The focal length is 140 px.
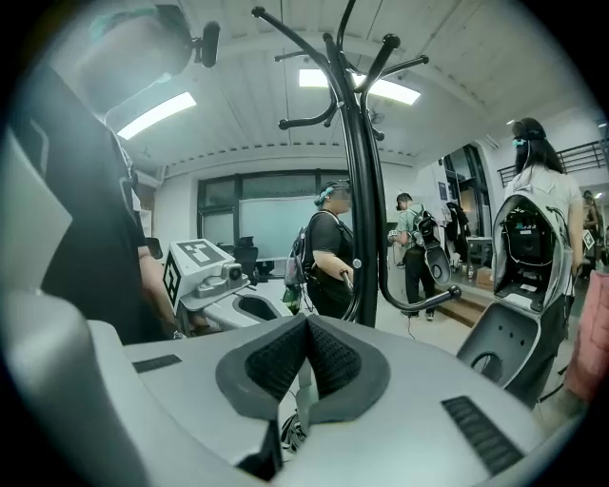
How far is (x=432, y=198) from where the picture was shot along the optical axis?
2.54 metres

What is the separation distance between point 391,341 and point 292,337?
6.3cm

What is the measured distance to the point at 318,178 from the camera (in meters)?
2.85

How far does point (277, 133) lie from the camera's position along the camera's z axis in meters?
1.98

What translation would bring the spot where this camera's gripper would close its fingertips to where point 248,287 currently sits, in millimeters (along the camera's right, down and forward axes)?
(-77, 12, 90)

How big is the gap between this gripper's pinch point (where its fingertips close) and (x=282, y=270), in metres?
2.86

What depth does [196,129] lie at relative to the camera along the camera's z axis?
1.50 metres

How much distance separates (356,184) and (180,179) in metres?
3.81

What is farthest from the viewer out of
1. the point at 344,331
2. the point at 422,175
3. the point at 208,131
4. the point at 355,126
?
the point at 422,175

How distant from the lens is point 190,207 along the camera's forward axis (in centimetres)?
246.2

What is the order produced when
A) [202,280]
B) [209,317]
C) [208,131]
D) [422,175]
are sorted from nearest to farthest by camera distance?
[209,317] → [202,280] → [208,131] → [422,175]

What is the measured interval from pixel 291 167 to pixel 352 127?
2.96m

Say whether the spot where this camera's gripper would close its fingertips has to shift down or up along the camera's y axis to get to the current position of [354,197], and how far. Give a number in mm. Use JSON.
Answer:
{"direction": "up", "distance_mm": 113}

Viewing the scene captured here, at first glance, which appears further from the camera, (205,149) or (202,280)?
(205,149)

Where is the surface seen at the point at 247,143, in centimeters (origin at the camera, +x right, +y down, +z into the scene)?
(-103.2, -176.4, 212.2)

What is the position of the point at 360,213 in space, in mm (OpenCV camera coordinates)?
(68, -38, 174)

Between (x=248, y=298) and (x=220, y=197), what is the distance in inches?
129.84

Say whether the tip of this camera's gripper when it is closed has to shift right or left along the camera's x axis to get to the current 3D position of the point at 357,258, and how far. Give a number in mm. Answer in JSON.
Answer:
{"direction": "right", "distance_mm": 72}

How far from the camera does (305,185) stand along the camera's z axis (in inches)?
113.36

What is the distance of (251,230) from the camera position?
110.08 inches

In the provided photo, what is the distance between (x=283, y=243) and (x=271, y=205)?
0.79m

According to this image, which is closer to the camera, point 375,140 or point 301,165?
point 375,140

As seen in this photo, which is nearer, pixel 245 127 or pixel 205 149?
pixel 245 127

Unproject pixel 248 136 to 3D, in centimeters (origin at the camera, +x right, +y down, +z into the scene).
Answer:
(-94.9, -175.7, 194.5)

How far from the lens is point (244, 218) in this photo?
9.112 feet

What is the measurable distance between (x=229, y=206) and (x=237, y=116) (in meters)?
1.72

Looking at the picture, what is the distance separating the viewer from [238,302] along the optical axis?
154 millimetres
